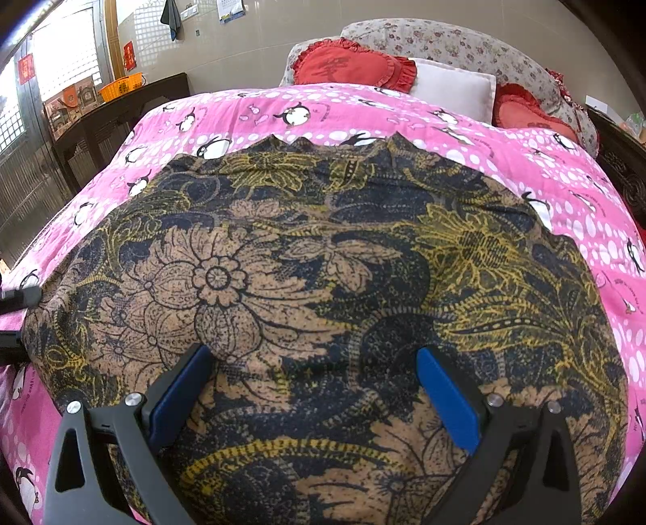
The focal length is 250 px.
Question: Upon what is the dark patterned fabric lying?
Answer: On a pink penguin-print bed cover.

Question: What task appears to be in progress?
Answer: Apparently spreading or folding a cloth.

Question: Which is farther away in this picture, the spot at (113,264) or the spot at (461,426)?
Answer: spot at (113,264)

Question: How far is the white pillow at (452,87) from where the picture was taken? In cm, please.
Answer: 46.6

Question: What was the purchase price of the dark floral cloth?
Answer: The photo cannot show that.

